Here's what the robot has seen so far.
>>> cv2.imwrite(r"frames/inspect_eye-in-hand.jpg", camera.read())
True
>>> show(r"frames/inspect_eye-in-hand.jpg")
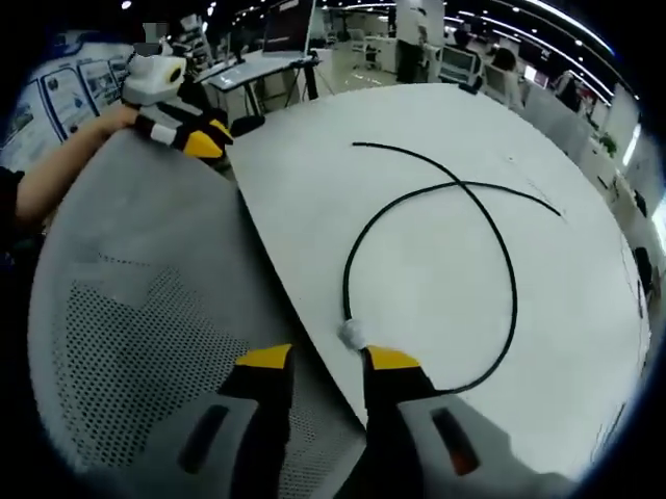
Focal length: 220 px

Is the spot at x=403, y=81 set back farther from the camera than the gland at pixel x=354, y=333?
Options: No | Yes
Yes
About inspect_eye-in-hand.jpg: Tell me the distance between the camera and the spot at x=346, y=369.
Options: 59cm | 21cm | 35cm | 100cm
21cm
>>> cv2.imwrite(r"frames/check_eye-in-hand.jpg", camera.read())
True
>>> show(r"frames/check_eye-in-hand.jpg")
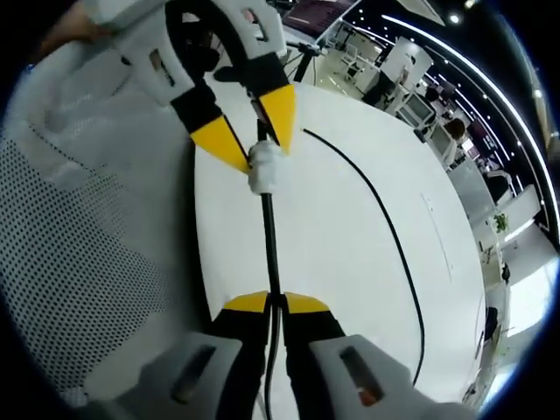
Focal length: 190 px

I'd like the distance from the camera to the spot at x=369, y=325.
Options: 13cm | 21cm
21cm
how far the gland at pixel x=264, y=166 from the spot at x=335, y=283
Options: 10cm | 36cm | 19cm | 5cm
19cm
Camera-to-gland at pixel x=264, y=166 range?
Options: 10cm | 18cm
10cm
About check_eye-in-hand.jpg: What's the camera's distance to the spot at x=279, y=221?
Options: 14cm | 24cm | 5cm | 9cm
24cm
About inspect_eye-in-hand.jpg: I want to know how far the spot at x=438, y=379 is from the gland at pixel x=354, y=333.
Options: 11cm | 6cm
11cm
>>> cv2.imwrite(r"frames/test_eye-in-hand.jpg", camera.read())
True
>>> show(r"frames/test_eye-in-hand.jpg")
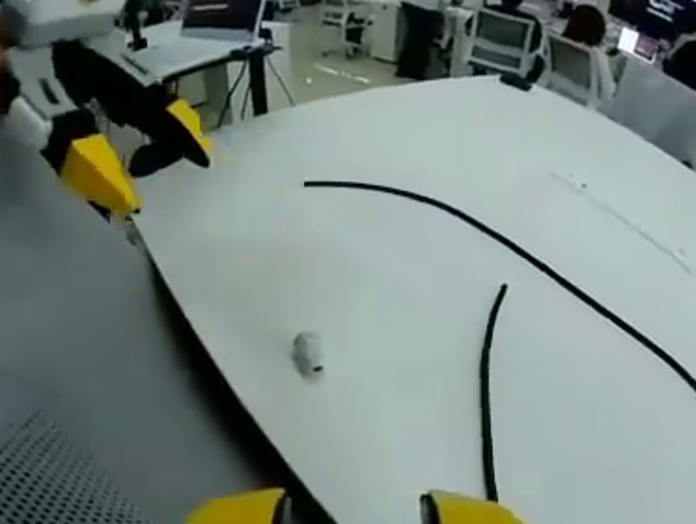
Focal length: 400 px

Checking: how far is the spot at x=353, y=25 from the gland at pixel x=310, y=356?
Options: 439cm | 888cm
439cm
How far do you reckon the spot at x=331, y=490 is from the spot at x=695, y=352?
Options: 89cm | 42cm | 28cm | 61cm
42cm
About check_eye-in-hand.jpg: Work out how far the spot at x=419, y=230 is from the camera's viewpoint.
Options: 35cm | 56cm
35cm
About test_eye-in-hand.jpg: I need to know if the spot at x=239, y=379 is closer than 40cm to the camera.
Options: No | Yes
Yes
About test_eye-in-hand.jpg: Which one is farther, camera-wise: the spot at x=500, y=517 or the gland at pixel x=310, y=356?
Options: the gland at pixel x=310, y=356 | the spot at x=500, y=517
the gland at pixel x=310, y=356
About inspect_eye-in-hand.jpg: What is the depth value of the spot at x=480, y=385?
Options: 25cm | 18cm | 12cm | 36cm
18cm
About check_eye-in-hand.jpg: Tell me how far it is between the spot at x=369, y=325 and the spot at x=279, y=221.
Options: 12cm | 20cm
20cm
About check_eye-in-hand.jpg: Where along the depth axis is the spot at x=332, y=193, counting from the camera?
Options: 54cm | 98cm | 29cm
29cm
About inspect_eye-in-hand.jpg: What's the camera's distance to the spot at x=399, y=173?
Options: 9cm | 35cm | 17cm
35cm
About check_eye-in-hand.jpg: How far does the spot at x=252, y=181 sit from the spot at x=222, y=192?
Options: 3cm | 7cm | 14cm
14cm
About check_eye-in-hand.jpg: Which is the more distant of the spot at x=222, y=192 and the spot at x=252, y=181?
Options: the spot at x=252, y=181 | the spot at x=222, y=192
the spot at x=222, y=192
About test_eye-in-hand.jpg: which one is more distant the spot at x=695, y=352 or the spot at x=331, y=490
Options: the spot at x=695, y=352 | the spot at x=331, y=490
the spot at x=695, y=352
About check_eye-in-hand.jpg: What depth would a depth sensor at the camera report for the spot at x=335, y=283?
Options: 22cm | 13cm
22cm
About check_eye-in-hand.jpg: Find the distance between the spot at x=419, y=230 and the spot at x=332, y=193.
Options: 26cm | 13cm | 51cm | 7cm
26cm
